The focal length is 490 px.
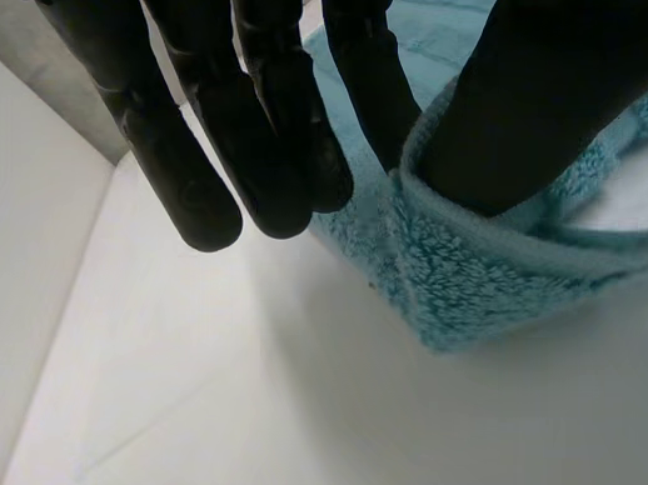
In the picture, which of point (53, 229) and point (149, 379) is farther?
point (53, 229)

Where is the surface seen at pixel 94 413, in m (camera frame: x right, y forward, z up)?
(-0.115, 0.249, -0.086)

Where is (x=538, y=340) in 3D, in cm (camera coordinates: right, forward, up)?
(5.9, 13.3, -2.7)

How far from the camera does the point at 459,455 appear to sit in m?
0.125

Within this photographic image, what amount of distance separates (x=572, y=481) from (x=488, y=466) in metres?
0.019

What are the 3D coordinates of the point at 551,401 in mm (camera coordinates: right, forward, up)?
(57, 121, -40)

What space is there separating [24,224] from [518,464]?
43.5cm

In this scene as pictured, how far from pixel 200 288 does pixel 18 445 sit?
13.9cm

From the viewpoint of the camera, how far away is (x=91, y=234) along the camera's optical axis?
49.6cm

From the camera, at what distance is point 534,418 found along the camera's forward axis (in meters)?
0.121

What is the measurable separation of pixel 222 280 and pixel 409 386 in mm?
136

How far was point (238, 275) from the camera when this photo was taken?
24.8 centimetres

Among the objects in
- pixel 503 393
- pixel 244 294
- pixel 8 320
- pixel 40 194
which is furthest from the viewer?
pixel 40 194

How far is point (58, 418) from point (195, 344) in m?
0.104

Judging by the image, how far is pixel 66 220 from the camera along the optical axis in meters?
0.478

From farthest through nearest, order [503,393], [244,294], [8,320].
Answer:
[8,320]
[244,294]
[503,393]

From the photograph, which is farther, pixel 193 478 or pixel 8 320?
pixel 8 320

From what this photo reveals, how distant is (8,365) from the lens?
0.312 meters

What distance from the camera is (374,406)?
0.489ft

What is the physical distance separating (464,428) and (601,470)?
0.109ft

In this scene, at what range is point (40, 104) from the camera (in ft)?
1.969

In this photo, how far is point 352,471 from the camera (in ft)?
0.456
